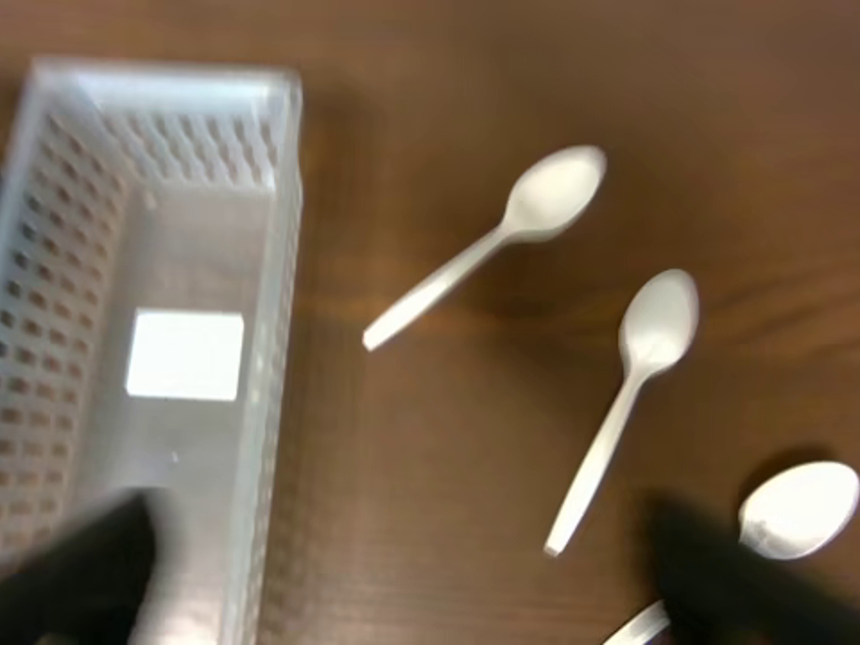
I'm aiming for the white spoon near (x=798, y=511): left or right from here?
right
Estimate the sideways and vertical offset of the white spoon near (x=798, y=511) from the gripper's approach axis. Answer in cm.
right by 20.9, down by 14.1
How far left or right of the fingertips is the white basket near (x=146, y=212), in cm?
left by 14.5
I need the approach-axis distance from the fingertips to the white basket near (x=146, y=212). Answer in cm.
26.5
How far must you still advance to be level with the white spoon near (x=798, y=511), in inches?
6.2
